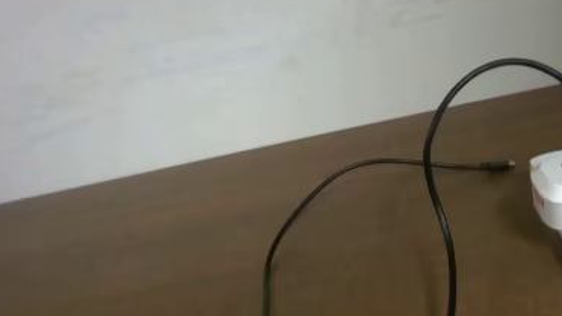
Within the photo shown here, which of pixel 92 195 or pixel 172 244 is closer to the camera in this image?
pixel 172 244

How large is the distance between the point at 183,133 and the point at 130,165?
9.2cm

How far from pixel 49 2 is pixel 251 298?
43.5 cm

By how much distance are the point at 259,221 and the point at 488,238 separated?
225 millimetres

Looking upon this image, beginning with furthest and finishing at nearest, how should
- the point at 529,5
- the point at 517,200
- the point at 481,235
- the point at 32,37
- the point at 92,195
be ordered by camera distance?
the point at 92,195 > the point at 32,37 > the point at 529,5 > the point at 517,200 > the point at 481,235

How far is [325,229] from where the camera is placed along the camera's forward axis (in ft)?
1.468

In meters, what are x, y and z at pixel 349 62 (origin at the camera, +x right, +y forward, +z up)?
(0.085, 0.594, 0.115)

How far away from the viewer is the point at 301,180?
543 mm

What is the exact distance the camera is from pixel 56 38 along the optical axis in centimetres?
63.0

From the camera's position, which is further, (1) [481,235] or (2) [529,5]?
(2) [529,5]

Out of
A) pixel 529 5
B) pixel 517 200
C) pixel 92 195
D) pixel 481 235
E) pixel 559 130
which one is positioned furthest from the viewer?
pixel 92 195

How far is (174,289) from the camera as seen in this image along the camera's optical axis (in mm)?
437

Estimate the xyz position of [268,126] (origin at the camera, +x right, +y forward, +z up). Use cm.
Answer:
(-1.4, 64.4, 4.0)

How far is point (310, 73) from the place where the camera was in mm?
606

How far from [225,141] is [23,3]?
0.275m

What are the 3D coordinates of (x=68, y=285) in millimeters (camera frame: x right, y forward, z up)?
(-201, 498, -122)

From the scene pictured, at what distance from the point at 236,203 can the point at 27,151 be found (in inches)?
13.17

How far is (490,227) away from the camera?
375mm

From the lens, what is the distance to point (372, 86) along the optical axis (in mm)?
603

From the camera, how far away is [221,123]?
2.135 feet

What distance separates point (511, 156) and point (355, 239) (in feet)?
0.598

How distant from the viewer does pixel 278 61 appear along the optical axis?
23.82 inches

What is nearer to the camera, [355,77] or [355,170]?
[355,170]
